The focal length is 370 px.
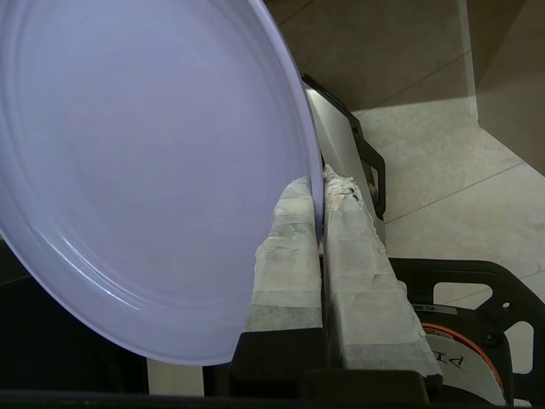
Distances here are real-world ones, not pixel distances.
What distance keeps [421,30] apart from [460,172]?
1.321 ft

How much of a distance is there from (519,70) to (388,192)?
59.1cm

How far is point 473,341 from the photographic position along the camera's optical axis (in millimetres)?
210

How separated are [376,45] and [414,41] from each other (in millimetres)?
96

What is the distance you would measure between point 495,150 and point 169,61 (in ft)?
3.48

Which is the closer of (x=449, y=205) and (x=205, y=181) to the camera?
(x=205, y=181)

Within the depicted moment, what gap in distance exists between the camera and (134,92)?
0.17 m

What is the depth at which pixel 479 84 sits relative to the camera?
85.7 centimetres

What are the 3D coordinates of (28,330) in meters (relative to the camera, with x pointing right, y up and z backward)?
(-0.172, -0.089, -0.266)

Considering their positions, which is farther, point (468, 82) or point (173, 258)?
point (468, 82)

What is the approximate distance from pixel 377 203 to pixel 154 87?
0.82 metres

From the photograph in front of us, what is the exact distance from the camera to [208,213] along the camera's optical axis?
0.599 ft

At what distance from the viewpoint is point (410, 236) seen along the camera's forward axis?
1145mm

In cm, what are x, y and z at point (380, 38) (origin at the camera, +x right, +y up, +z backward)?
(28.7, 44.0, -96.8)

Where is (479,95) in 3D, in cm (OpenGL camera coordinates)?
(50.7, 26.5, -87.7)

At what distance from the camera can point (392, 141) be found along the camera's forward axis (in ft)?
3.47

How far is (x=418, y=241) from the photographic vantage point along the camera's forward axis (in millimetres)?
1146

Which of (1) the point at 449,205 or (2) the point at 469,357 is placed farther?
(1) the point at 449,205

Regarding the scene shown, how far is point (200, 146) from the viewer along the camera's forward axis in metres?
0.17

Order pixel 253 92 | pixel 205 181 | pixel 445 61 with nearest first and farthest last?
pixel 253 92 → pixel 205 181 → pixel 445 61

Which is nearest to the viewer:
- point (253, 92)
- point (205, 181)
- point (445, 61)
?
point (253, 92)

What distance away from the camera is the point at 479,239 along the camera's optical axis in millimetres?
1087

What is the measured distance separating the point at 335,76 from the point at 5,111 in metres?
0.95
